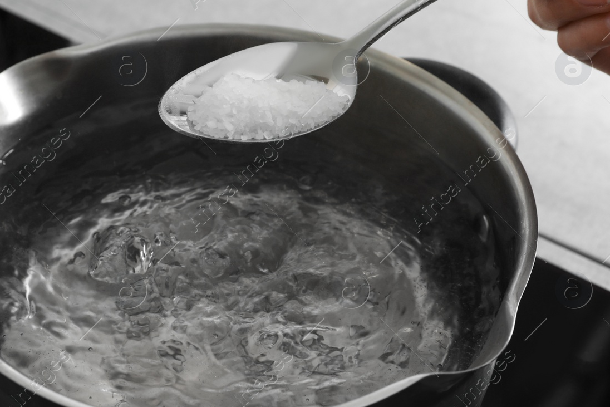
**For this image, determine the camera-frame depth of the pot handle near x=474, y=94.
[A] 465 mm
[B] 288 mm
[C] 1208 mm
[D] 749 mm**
A

